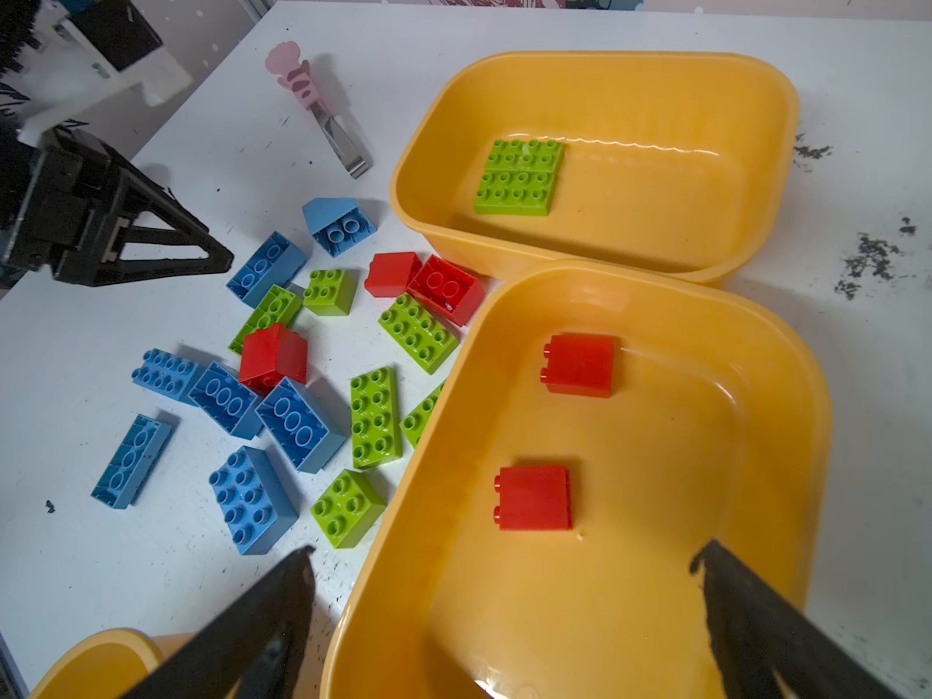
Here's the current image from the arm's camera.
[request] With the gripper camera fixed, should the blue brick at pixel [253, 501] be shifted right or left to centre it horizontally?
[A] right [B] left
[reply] [A]
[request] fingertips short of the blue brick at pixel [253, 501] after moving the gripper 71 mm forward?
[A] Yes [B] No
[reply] [A]
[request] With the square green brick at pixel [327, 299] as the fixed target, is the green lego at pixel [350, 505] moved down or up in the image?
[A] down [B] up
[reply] [B]
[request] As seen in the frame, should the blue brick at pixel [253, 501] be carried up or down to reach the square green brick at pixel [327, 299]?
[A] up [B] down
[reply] [A]
